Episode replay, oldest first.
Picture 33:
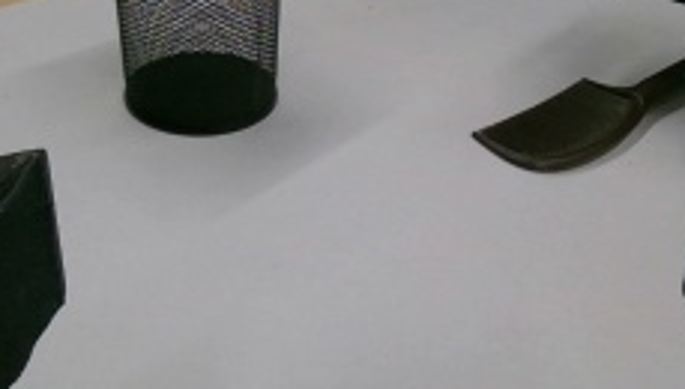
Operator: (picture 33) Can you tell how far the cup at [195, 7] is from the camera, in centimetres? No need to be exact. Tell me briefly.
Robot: Looks like 29 cm.
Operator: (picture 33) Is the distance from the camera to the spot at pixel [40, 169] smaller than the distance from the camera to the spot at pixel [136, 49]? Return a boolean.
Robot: true
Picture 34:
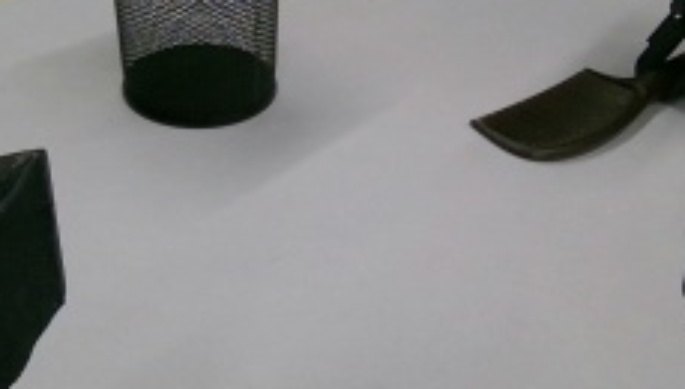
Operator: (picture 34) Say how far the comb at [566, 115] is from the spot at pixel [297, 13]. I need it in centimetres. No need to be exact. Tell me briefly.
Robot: I get 20 cm.
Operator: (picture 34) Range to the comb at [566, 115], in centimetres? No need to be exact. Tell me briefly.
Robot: It's 36 cm away.
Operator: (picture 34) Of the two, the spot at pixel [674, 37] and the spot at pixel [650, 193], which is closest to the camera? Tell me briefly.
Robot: The spot at pixel [650, 193] is closer to the camera.
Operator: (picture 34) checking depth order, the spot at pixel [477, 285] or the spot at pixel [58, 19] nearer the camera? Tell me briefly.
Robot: The spot at pixel [477, 285] is closest.
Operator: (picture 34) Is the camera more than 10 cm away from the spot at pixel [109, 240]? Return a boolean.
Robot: true
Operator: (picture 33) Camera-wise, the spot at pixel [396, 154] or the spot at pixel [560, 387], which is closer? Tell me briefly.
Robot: It's the spot at pixel [560, 387].
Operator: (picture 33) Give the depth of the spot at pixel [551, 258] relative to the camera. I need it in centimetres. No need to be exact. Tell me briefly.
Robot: Its depth is about 28 cm.
